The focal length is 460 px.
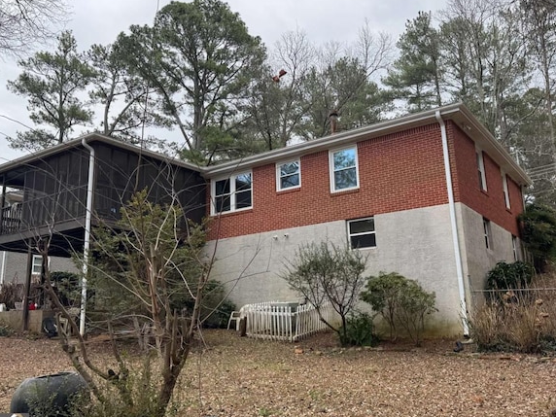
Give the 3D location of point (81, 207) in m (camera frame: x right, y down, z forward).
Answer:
(-5.69, -0.03, 13.21)

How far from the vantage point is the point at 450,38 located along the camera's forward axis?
79.1ft

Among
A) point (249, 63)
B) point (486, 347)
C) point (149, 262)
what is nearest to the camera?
point (149, 262)

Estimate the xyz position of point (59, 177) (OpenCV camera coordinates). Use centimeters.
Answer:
(-642, -92, 1344)

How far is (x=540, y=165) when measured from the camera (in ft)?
88.2

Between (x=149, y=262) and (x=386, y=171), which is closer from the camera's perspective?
(x=149, y=262)

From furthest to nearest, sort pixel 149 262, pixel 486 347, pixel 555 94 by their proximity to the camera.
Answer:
pixel 486 347
pixel 555 94
pixel 149 262

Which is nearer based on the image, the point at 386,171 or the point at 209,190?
the point at 386,171

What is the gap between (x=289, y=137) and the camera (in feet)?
83.6

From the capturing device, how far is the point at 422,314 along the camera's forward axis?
433 inches

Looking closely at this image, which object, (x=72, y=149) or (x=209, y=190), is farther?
(x=209, y=190)

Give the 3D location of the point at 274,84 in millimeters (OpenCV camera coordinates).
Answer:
(-189, -6839, 25219)

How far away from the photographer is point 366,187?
12874 millimetres

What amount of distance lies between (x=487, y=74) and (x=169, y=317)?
2471 cm

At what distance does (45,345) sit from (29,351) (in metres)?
0.96

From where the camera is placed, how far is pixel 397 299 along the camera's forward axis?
10573 mm

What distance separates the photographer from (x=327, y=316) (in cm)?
1278

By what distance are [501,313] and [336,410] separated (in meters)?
5.50

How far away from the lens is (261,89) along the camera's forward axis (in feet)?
81.3

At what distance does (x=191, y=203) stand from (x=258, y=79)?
35.6ft

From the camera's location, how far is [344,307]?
10782mm

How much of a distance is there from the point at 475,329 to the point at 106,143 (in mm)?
10579

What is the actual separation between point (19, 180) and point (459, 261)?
14.8m
